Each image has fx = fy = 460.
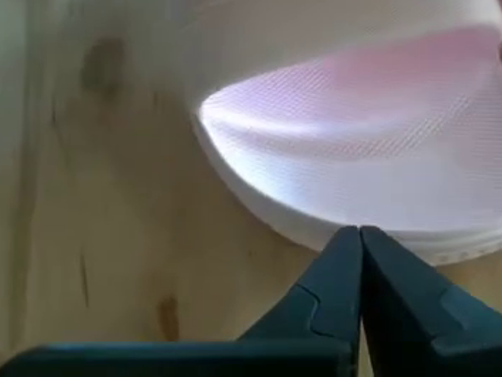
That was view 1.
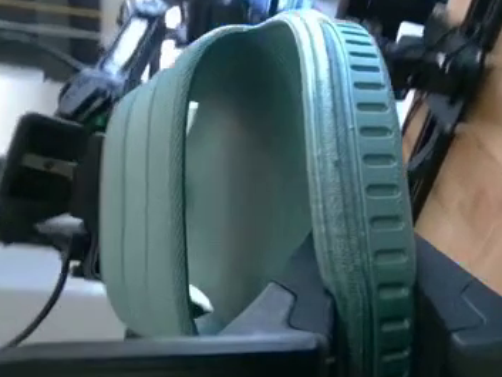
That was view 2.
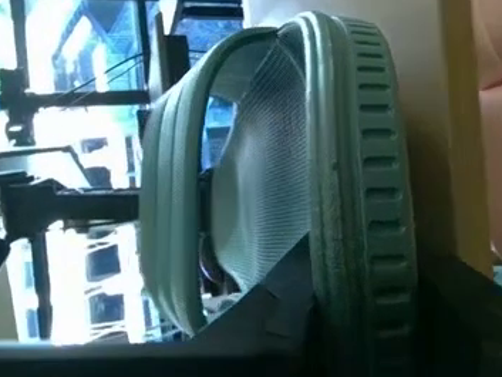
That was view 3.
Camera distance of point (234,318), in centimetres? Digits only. 6.7
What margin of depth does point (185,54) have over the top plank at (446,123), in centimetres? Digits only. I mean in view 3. 93.3
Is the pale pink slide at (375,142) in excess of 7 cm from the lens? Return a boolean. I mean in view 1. True
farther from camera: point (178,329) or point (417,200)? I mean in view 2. point (417,200)
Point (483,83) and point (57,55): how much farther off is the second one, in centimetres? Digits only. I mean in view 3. 312.9
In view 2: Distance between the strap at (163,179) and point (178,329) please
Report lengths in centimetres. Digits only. 3.8
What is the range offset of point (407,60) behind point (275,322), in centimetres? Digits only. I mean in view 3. 7.2
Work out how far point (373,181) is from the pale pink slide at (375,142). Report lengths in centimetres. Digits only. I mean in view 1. 1.2
